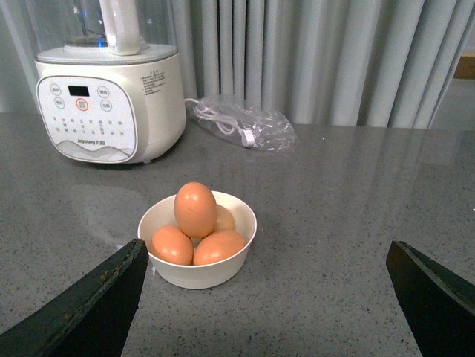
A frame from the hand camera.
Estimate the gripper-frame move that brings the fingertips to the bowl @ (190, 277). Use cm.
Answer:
Left: 5.2 cm, down: 14.0 cm, forward: 11.4 cm
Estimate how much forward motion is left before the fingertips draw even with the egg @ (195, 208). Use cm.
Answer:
Roughly 15.4 cm
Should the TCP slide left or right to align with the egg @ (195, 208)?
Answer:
Left
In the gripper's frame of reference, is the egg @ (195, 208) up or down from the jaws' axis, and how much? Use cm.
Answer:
Down: 9.2 cm
